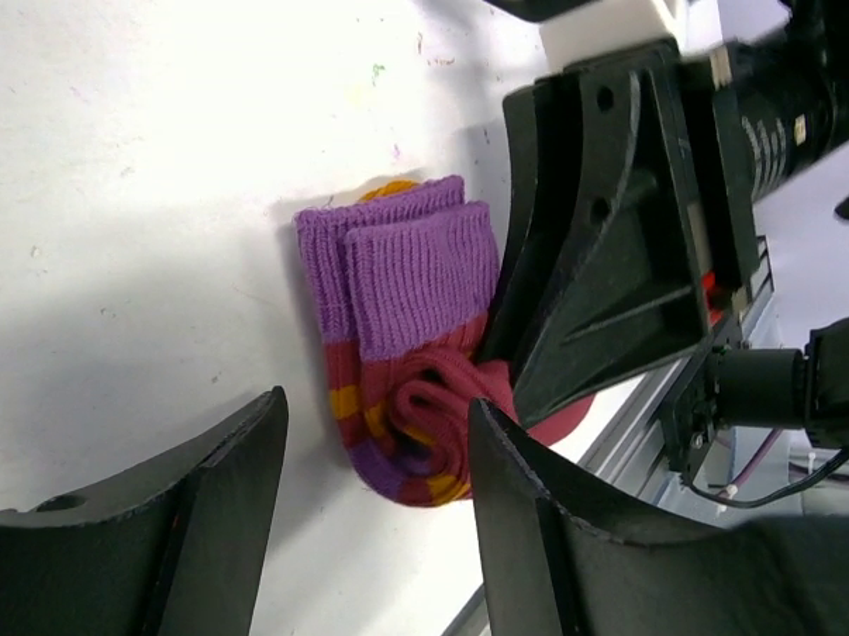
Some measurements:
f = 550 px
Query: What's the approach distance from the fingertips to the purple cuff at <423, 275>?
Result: 5.0cm
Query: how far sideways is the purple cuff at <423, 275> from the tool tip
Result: 1.3cm right
